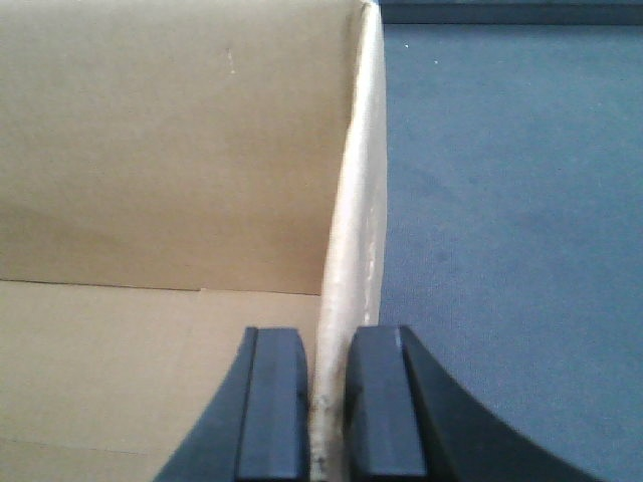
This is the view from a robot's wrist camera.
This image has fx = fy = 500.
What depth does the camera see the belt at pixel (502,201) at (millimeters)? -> About 559 millimeters
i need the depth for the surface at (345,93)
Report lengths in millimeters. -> About 197 millimeters
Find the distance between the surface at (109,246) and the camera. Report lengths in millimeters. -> About 345 millimeters
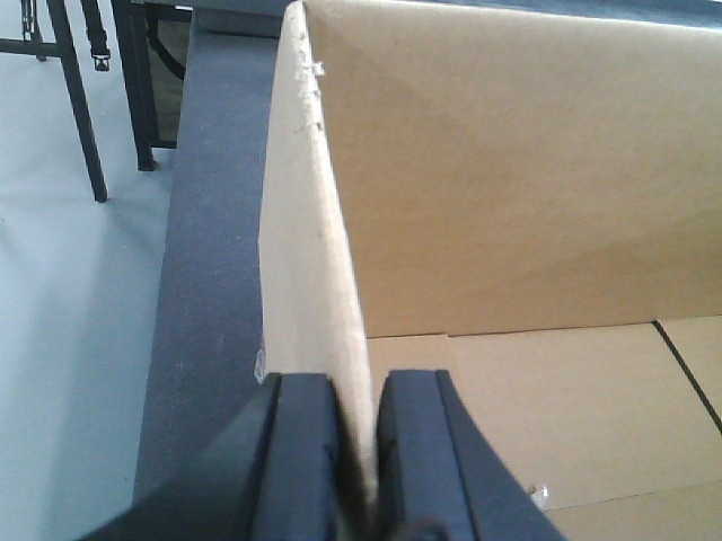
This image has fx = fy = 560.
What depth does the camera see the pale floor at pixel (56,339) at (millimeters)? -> About 1402 millimeters
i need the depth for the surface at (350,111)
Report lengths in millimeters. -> About 222 millimeters
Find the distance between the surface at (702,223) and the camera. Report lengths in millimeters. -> About 342 millimeters
